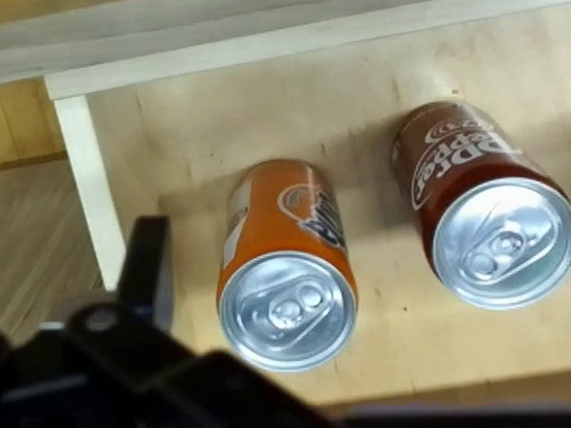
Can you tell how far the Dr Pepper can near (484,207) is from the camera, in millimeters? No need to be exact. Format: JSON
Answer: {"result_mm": 286}
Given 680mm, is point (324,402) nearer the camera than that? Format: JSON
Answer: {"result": true}
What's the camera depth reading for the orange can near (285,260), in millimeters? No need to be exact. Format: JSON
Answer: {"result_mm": 289}
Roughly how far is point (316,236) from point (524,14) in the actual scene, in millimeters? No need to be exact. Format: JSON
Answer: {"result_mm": 154}
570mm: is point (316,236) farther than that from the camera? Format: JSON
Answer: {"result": false}
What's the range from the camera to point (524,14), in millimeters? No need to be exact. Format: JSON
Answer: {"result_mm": 360}
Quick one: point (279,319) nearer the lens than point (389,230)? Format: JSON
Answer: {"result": true}
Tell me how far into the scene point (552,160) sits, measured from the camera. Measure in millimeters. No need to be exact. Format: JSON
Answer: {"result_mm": 388}
